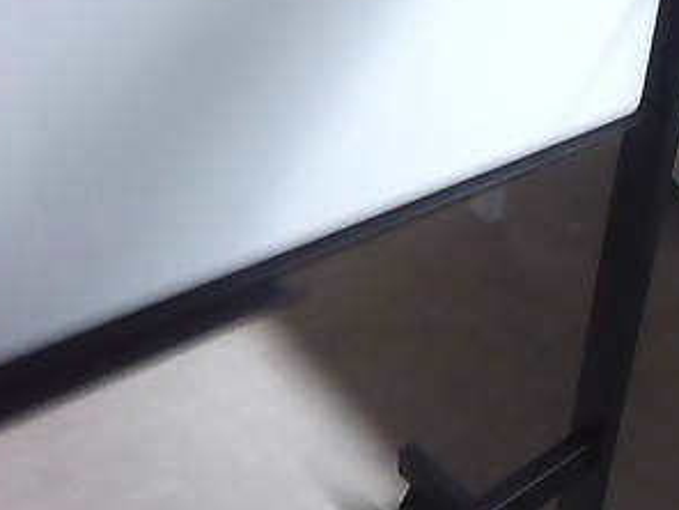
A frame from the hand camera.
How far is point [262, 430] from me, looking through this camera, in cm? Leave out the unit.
146.3
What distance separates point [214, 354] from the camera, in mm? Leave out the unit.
1588
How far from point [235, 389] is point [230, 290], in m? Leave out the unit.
0.981
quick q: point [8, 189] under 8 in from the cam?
nope
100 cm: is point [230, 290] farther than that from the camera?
nope
